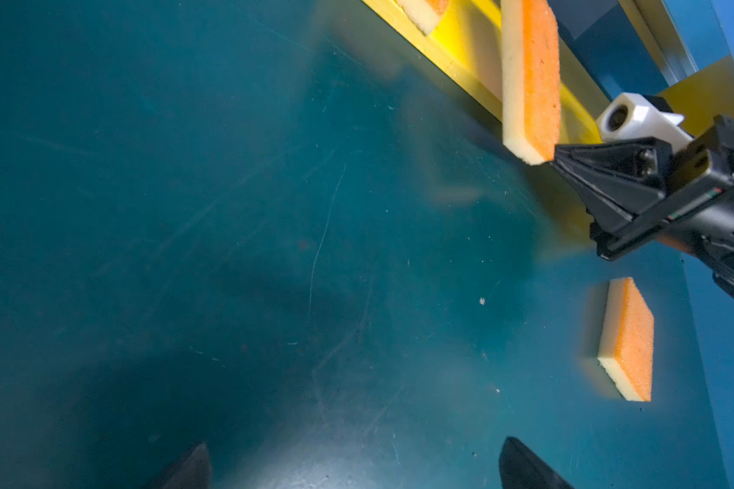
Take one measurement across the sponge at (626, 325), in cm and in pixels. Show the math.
Physical size ≈ 12.5 cm
Edges: (624, 396), (628, 277)
Size in pixels = √((628 - 624)² + (396 - 277)²) = 119 px
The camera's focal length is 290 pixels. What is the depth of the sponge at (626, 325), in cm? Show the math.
Distance = focal length × physical size / size in pixels = 290 × 12.5 / 119 = 30.5 cm
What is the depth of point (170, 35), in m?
0.135
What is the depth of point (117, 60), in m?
0.122
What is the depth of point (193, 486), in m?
0.081
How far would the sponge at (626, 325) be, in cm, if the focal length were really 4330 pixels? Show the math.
Distance = focal length × physical size / size in pixels = 4330 × 12.5 / 119 = 454.8 cm
